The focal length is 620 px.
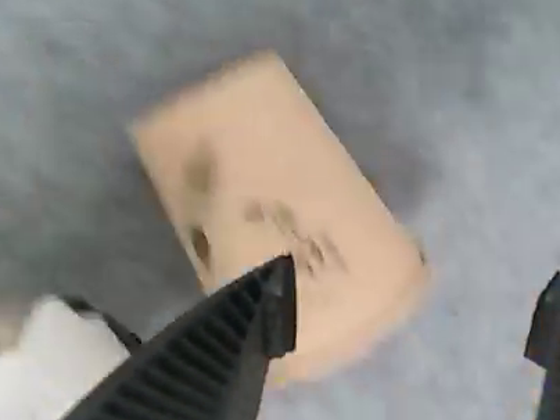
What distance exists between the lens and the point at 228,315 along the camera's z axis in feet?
0.37

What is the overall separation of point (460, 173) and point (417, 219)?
26mm

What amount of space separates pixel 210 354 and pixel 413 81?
0.16 m

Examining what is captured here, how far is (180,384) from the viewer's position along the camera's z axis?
0.318 ft

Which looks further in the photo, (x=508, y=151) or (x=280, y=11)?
(x=508, y=151)

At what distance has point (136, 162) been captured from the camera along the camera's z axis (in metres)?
0.23

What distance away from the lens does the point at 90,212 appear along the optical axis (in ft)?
0.75

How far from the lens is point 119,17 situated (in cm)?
21.4

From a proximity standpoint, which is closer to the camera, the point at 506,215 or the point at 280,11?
the point at 280,11

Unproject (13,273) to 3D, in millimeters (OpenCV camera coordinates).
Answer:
(-92, 22, 229)

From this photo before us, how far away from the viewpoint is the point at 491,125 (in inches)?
9.62

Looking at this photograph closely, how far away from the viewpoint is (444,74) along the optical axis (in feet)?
0.78

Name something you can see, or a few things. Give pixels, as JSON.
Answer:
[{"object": "paper cup", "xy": [276, 221]}]

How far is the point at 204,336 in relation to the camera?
10.6 centimetres

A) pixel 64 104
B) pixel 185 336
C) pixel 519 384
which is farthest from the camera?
pixel 519 384

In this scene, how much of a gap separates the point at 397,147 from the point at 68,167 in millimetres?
119

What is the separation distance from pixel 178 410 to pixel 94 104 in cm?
15.1

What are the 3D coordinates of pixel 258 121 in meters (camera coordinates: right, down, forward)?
(-0.007, -0.028, 0.195)
